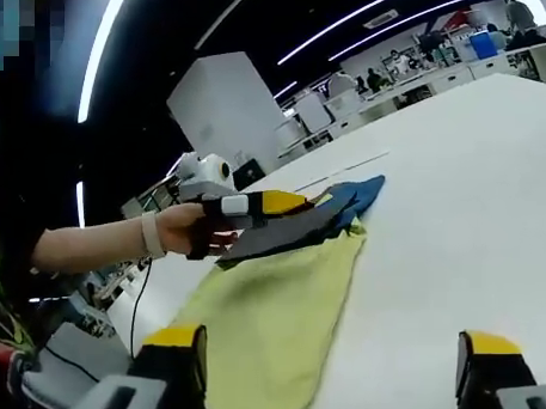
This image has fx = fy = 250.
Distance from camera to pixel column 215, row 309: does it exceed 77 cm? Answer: no
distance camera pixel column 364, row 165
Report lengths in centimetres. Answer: 53.1 cm
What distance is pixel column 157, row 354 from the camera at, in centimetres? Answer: 7.9 cm
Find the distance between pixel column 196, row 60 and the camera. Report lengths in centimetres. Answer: 290.5 cm
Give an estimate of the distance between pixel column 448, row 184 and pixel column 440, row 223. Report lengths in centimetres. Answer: 7.6 cm
